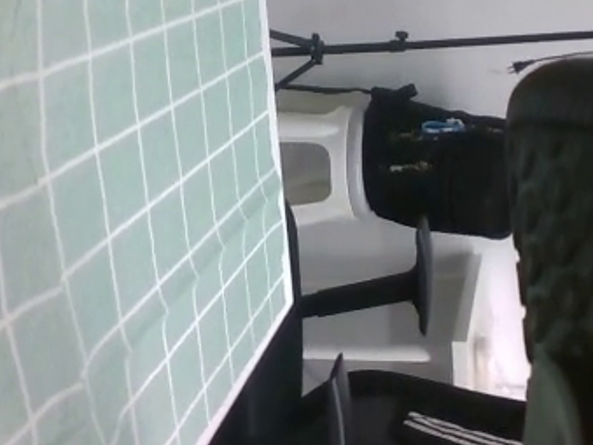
**Question:** Compute the depth of the spot at (375, 414) in camera coordinates. Report lengths in m. Number only.
**Answer:** 1.49

**Question:** Compute the depth of the spot at (579, 170) in camera coordinates. Report lengths in m. Number only.
**Answer:** 0.12

**Question:** Compute the depth of the spot at (553, 395) in camera coordinates. Report lengths in m. Number only.
**Answer:** 0.10

**Question:** Compute the depth of the spot at (378, 351) in camera coordinates. Report lengths in m. Number only.
**Answer:** 2.18

**Question:** Compute the depth of the spot at (308, 169) in camera coordinates. Report lengths in m. Number only.
**Answer:** 2.39

**Question:** Compute the depth of the spot at (406, 400) in camera coordinates. Report lengths in m. Number only.
**Answer:** 1.52

**Question:** how far apart the spot at (579, 170) and the spot at (308, 169)
Report lengths in m. Number only.
**Answer:** 2.28

